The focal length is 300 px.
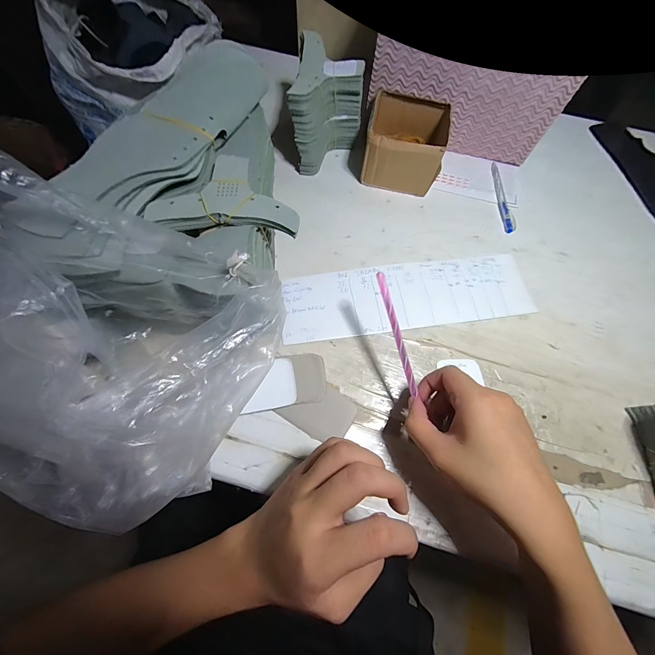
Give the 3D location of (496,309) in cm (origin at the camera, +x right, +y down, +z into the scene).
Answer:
(21.3, -2.3, 37.9)

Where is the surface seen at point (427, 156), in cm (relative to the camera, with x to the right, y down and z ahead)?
(12.9, -22.1, 39.1)

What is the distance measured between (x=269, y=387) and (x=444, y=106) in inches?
18.06

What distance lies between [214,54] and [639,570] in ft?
2.13

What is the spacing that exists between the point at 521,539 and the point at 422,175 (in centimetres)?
41.0

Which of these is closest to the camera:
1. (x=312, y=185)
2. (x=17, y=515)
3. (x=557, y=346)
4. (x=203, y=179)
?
(x=203, y=179)

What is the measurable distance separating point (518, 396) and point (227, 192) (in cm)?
37.9

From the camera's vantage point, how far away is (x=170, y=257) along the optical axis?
27.1 centimetres

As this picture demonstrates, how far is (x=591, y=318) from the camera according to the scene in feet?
1.28

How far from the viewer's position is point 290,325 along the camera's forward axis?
14.26 inches

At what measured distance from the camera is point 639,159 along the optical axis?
1.672ft

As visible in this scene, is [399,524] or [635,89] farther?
[635,89]

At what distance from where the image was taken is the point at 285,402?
0.32 metres

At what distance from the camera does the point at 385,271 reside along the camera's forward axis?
393 mm

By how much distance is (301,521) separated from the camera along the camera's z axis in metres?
0.19

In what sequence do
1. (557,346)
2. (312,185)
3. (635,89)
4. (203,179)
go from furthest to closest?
(635,89), (312,185), (557,346), (203,179)

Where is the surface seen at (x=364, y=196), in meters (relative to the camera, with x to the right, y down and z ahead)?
(0.055, -0.193, 0.447)

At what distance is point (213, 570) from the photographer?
227 mm

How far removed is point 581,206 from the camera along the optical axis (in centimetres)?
45.7

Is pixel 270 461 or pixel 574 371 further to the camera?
pixel 574 371

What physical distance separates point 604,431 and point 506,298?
0.584ft

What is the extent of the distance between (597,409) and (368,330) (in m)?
0.27
